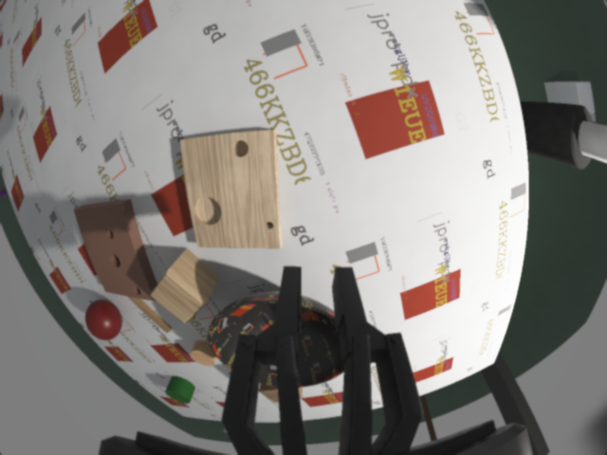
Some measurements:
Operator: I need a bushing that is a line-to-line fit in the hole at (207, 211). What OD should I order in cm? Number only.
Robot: 2.7
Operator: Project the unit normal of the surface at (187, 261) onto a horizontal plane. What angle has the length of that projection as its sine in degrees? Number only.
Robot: 90
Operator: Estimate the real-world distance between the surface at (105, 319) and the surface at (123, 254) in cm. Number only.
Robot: 12.9
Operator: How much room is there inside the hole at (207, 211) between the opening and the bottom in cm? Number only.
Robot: 0.6
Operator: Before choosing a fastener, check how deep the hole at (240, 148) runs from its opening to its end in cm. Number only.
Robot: 0.8
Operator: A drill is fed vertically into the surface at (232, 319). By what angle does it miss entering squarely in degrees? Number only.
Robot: 49
